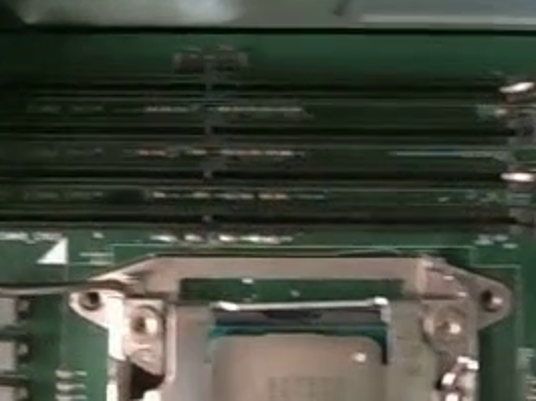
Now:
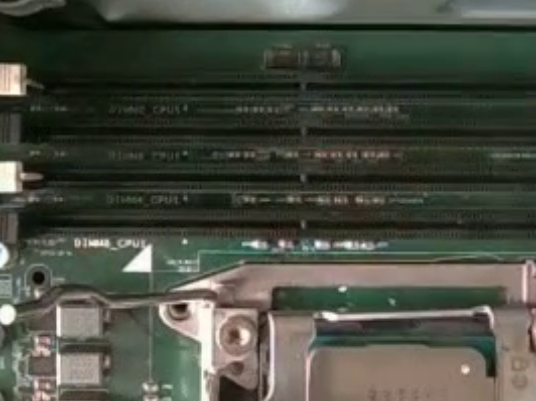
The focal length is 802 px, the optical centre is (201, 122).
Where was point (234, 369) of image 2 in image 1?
[142, 356]
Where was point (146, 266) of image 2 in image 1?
[60, 259]
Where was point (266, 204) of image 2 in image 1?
[175, 199]
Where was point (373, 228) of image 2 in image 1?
[276, 223]
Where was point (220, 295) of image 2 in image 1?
[129, 286]
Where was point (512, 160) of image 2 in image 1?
[410, 158]
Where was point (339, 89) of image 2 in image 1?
[243, 90]
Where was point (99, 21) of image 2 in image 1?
[20, 24]
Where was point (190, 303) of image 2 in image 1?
[100, 293]
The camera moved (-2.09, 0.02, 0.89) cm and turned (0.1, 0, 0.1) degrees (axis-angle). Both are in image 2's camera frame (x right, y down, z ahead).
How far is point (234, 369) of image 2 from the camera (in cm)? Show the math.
In image 1: (142, 356)
Lens distortion: small
Without the rotation = (142, 356) rotated by (-0.1, 0, -0.1) degrees = (142, 358)
Shift in x = 142 - 234 = -92 px
Pixels from centre = 142 - 201 = -59 px
Depth = (focal length * move right - pixels from centre * move ahead) / shift = (802 * (-2.09) - (-59) * 0.89) / (-92) = (-1676.18 - (-52.51)) / (-92) = -1623.67 / (-92) = 17.6 cm
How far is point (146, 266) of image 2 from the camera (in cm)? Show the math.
In image 1: (60, 259)
Lens distortion: small
Without the rotation = (60, 259) rotated by (-0.1, 0, -0.1) degrees = (60, 261)
Shift in x = 60 - 146 = -86 px
Pixels from centre = 60 - 201 = -141 px
Depth = (focal length * move right - pixels from centre * move ahead) / shift = (802 * (-2.09) - (-141) * 0.89) / (-86) = (-1676.18 - (-125.49)) / (-86) = -1550.69 / (-86) = 18.0 cm
